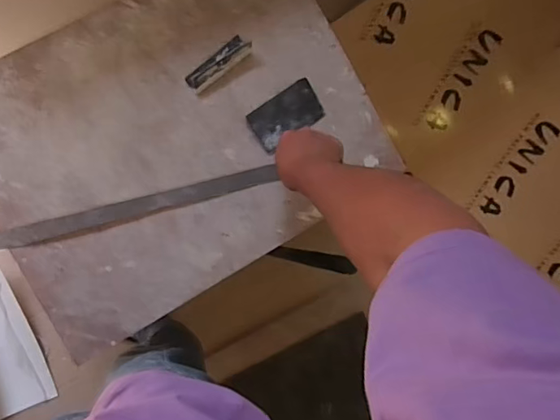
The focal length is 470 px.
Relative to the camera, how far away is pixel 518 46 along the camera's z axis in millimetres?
1385

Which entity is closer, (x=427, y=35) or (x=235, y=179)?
(x=235, y=179)

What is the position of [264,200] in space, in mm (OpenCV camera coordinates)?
(-29, -16, 741)

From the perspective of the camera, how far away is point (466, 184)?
1.54 metres

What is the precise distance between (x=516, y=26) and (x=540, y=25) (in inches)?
2.09

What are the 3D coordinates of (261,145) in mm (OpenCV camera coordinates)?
(-33, -102, 731)

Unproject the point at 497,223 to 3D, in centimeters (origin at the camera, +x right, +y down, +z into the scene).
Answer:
(63.2, 3.5, 156.4)

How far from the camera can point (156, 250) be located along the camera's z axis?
688 mm

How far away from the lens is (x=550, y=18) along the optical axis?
1.33 m

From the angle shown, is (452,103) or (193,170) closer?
(193,170)

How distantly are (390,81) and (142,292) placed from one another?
108.5 cm

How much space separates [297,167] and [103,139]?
0.996 ft

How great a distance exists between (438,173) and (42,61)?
48.82 inches

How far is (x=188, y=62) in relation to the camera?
2.293ft

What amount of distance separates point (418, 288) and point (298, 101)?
497 mm

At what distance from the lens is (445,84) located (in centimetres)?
145.3

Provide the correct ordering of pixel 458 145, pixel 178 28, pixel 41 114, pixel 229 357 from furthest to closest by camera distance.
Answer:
pixel 458 145 → pixel 229 357 → pixel 178 28 → pixel 41 114

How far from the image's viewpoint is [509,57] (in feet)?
4.60

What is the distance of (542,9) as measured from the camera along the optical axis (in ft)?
4.36

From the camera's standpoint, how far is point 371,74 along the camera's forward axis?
148.4cm

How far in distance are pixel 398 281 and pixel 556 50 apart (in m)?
1.32

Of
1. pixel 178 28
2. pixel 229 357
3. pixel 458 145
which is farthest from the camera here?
pixel 458 145

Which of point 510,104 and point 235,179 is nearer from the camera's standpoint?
point 235,179
